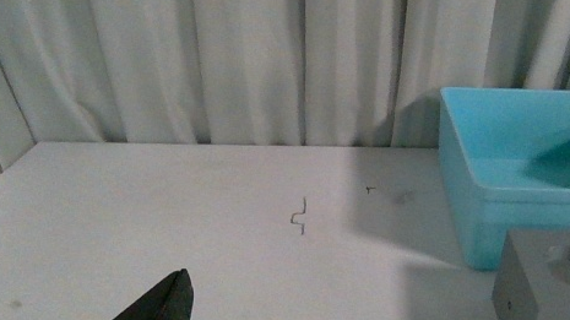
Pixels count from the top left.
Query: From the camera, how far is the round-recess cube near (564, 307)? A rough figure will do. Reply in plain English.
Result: The round-recess cube near (564, 307) is at a depth of 33 cm.
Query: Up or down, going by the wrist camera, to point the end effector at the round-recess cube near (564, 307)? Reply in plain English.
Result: Seen from the hand camera, aiming at the round-recess cube near (564, 307) calls for a shift down.
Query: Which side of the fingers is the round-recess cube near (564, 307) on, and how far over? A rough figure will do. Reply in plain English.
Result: In the left-right direction, the round-recess cube near (564, 307) is displaced from the claw by 15 cm to the right.
